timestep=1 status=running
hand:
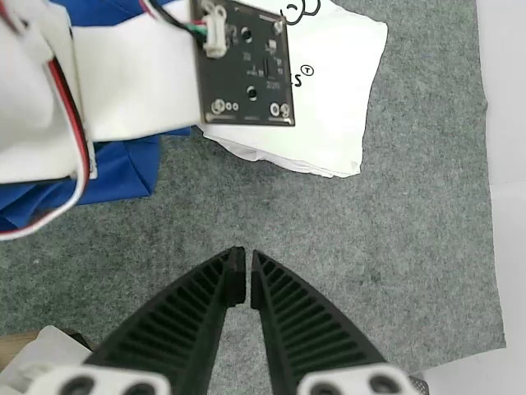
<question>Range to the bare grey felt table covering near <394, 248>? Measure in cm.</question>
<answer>37.9 cm</answer>
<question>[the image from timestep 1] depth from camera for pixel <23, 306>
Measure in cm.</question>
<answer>22.7 cm</answer>
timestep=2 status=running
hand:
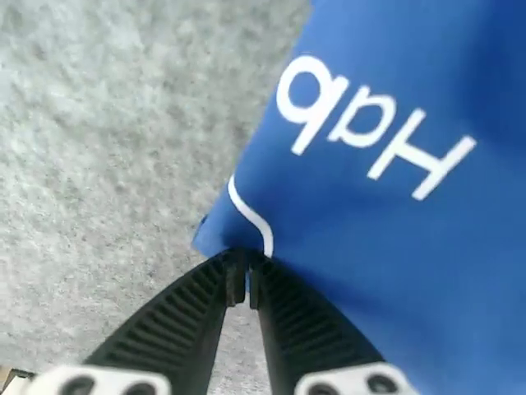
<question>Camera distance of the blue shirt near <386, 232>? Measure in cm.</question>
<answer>12.4 cm</answer>
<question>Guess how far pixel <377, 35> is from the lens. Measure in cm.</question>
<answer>9.7 cm</answer>
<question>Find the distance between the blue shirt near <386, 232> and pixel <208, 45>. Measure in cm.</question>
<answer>8.1 cm</answer>
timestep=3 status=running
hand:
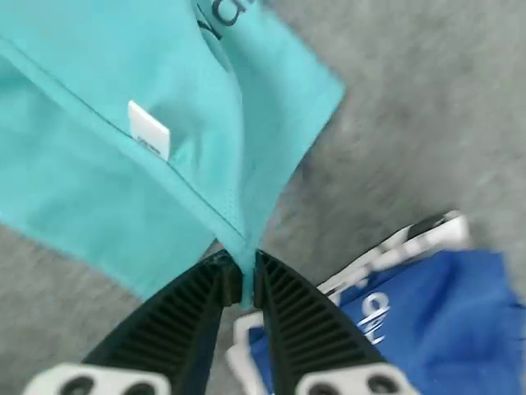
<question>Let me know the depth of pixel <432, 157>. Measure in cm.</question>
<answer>24.1 cm</answer>
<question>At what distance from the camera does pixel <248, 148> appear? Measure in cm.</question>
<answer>19.1 cm</answer>
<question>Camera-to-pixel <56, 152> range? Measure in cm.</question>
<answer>17.3 cm</answer>
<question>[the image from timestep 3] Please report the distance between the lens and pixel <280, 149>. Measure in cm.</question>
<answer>19.6 cm</answer>
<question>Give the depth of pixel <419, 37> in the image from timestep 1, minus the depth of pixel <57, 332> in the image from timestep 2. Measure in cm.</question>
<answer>21.0 cm</answer>
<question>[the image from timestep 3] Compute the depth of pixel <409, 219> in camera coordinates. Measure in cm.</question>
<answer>24.8 cm</answer>
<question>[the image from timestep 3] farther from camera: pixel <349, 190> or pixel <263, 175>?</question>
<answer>pixel <349, 190></answer>
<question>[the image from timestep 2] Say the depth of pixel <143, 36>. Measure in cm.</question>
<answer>11.1 cm</answer>
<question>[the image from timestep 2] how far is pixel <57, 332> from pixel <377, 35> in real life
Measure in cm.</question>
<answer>22.0 cm</answer>
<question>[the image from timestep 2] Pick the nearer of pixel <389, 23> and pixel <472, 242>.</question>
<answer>pixel <389, 23></answer>
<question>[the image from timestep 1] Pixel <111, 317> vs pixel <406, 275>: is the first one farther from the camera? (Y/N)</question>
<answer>N</answer>
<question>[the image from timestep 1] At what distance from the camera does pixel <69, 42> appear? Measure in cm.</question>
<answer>11.6 cm</answer>
